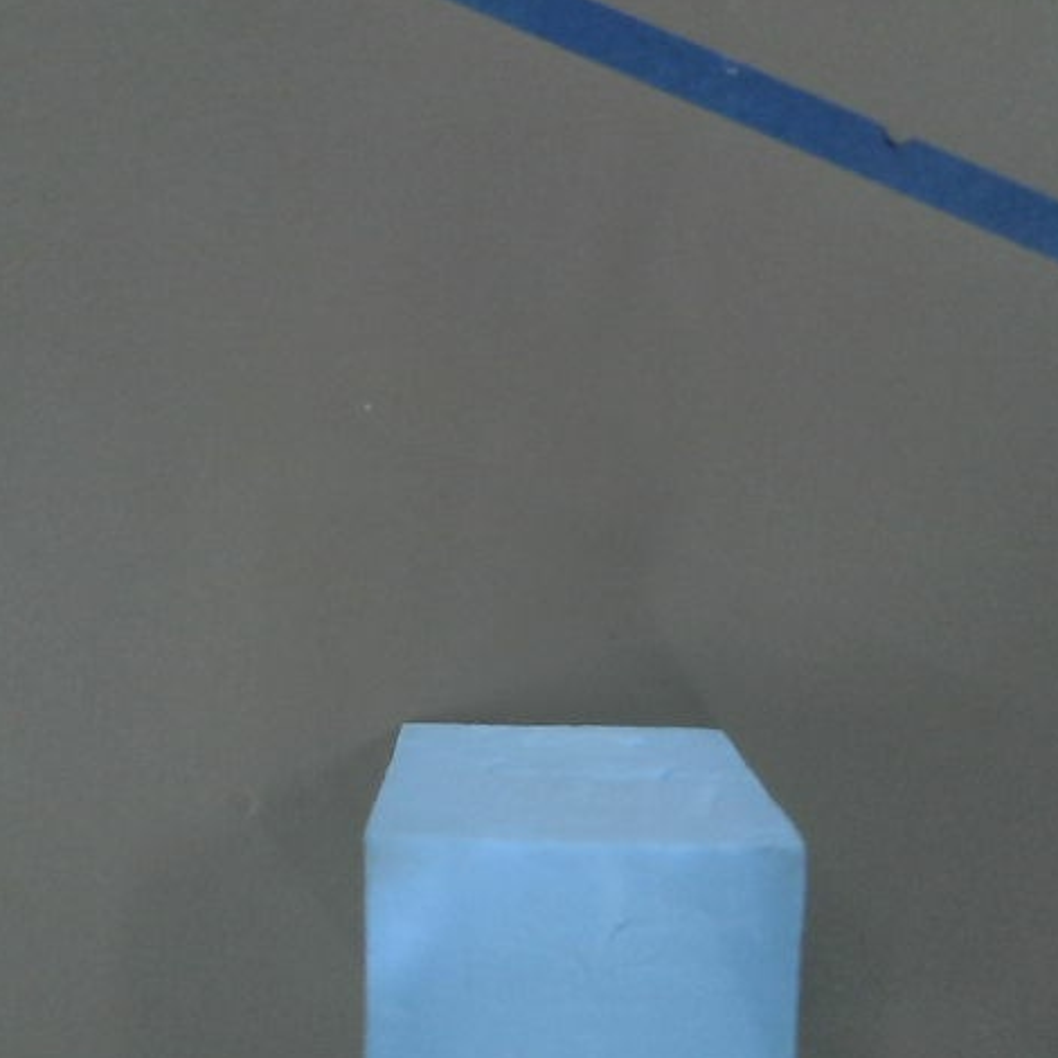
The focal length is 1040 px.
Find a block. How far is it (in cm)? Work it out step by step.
Location: (584, 890)
Opposite edges: (368, 897), (802, 897)
Apparent size = 802 − 368 = 434 px
True size ≈ 5.8 cm
Depth = focal length × true size ÷ apparent size = 1040 × 5.8 ÷ 434 = 13.9 cm
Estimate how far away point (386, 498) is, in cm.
20.3
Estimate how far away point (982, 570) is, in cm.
19.7
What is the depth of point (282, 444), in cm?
20.3
